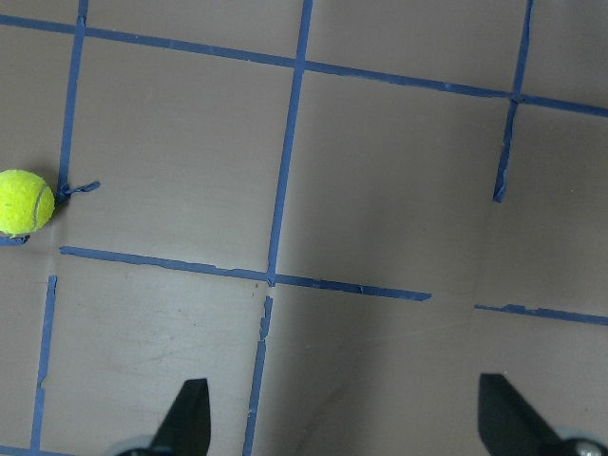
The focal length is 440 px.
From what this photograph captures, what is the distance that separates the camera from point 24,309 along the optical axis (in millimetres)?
492

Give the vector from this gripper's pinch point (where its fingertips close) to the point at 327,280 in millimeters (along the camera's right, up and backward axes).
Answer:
(10, -3, -341)

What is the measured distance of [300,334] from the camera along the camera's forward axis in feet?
1.66

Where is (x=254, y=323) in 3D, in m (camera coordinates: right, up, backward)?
(-0.062, -0.110, -0.502)

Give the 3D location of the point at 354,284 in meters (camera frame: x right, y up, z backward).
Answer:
(0.053, -0.066, -0.503)

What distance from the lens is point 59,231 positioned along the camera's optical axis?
0.49 m

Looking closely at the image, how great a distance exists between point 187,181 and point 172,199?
26 millimetres

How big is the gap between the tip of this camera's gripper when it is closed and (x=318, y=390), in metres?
0.37

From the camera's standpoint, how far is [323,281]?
502 millimetres

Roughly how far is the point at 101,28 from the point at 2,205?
0.699ft

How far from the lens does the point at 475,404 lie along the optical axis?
517 mm

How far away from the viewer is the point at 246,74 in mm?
483

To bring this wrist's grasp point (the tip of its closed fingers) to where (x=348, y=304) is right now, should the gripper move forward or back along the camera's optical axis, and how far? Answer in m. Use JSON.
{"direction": "forward", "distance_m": 0.344}

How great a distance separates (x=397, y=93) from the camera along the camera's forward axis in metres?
0.49

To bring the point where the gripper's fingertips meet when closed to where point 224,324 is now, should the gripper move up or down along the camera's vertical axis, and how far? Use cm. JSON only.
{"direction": "down", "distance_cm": 5.2}

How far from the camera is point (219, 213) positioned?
1.616 feet

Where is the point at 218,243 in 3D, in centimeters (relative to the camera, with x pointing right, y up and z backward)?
(-10.0, -1.9, -49.5)

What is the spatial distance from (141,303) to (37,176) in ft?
0.58

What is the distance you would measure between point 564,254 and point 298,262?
30.9 cm

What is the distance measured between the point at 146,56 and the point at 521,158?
432 mm

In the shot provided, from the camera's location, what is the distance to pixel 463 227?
503 millimetres

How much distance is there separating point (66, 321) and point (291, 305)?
25.3cm
